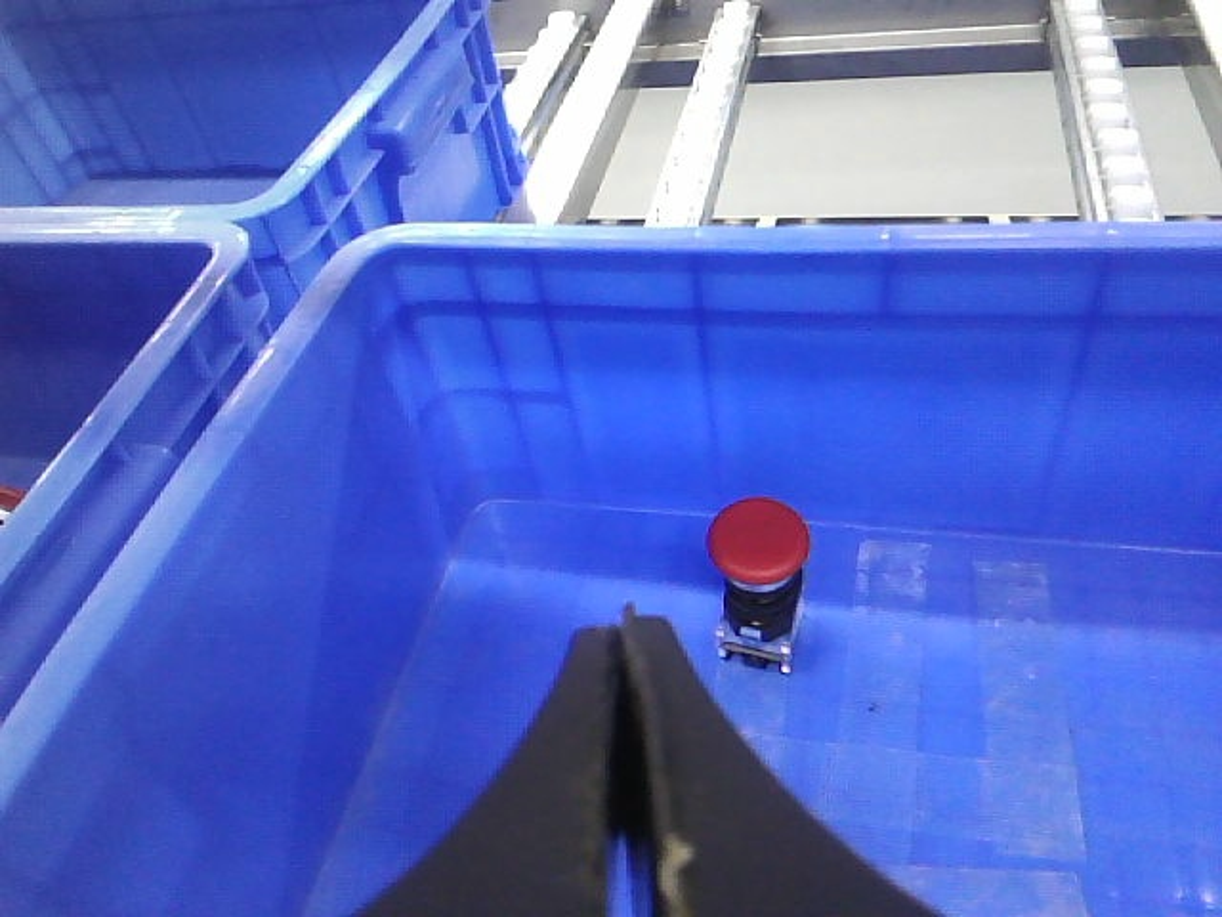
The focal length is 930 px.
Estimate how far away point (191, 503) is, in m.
0.284
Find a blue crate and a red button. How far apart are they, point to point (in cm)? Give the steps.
Blue crate: pixel (485, 447), depth ≈ 44.8 cm
Red button: pixel (757, 535), depth ≈ 35.2 cm
Gap across the image ≈ 12.0 cm
Depth gap = 44.8 - 35.2 = 9.6 cm
Straight-line distance = sqrt(gap across the image^2 + depth gap^2) = sqrt(12.0^2 + 9.6^2) = 15.4 cm
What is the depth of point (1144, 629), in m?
0.379
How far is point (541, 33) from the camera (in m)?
0.887
